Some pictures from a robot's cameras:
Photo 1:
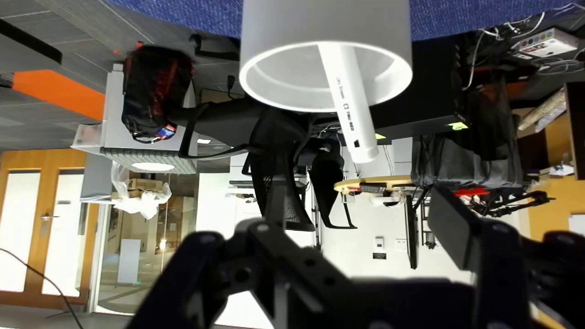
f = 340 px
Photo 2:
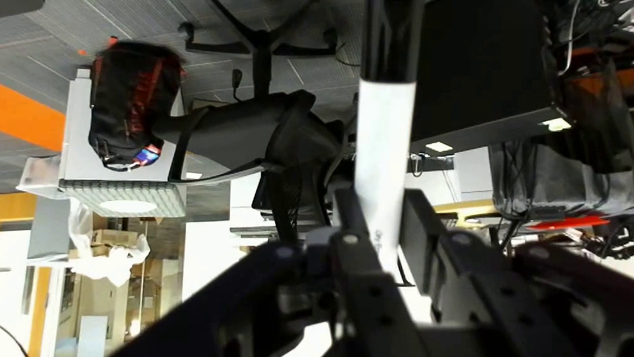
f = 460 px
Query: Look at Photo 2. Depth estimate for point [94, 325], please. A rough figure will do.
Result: 15 feet
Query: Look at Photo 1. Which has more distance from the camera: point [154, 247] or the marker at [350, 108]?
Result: point [154, 247]
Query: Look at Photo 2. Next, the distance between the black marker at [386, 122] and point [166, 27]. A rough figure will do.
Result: 6 feet
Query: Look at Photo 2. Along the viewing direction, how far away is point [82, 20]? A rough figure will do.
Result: 6 feet
